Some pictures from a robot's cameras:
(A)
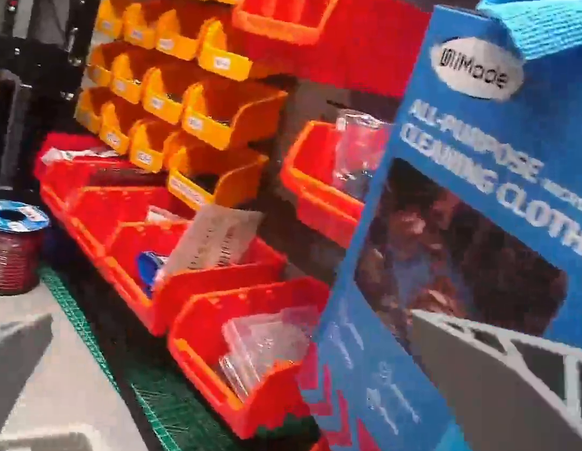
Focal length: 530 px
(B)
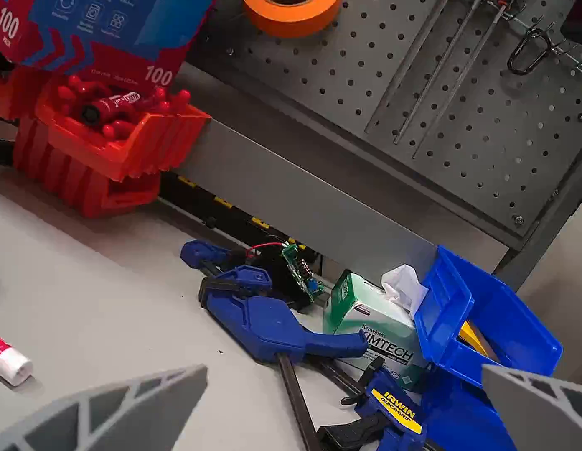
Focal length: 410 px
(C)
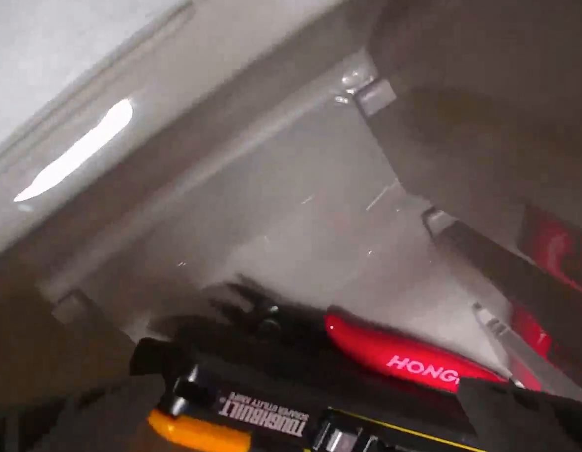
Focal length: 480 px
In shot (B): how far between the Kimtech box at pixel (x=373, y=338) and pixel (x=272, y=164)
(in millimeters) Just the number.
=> 237
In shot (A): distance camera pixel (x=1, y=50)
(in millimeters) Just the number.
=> 655
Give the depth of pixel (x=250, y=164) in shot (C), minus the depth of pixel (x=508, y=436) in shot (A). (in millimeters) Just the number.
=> 57
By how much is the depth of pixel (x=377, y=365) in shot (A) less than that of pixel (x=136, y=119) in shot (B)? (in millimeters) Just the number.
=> 123
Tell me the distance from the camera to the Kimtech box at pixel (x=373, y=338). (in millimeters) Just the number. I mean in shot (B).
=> 435
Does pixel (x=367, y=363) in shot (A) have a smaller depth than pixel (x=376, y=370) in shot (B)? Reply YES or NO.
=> YES
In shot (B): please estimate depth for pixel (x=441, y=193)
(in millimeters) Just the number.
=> 502
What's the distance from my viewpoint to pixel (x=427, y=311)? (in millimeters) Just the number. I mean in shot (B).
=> 412
